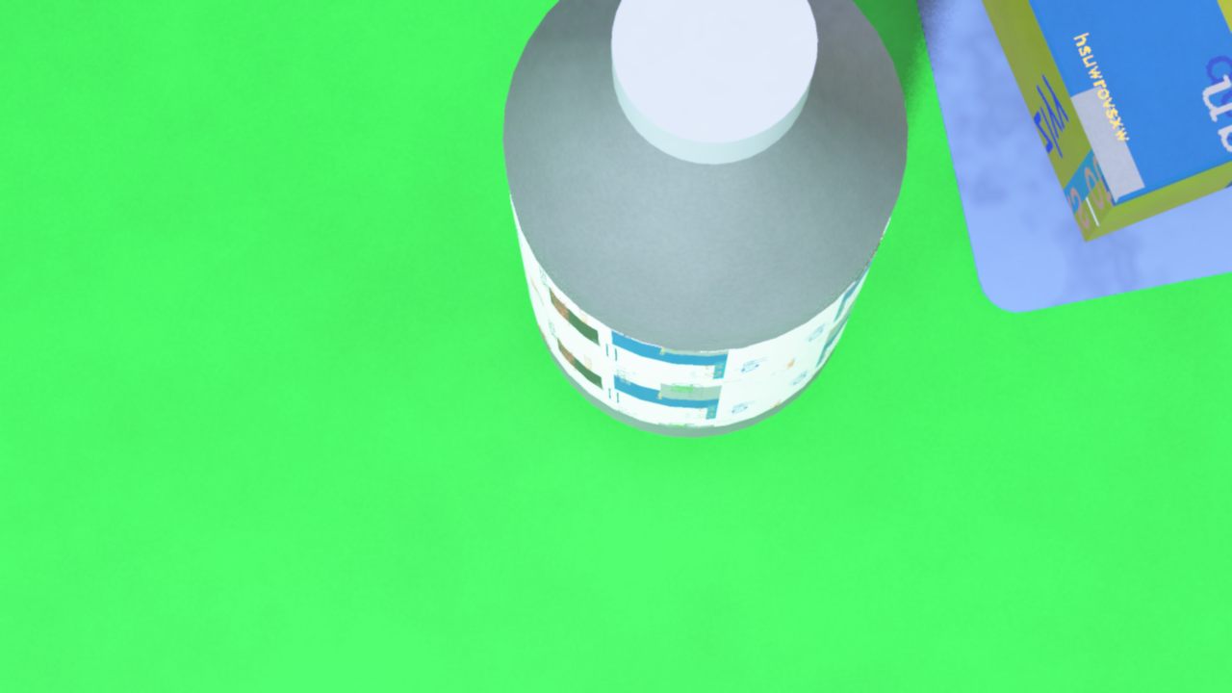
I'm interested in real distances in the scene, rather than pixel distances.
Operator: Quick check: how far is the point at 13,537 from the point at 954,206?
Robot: roughly 8.1 inches
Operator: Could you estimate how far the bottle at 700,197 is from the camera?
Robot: roughly 16.7 inches
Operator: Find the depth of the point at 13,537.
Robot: roughly 22.4 inches
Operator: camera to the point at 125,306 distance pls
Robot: roughly 22.7 inches
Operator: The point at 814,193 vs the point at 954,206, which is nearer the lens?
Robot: the point at 814,193
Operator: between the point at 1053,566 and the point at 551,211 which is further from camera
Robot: the point at 1053,566
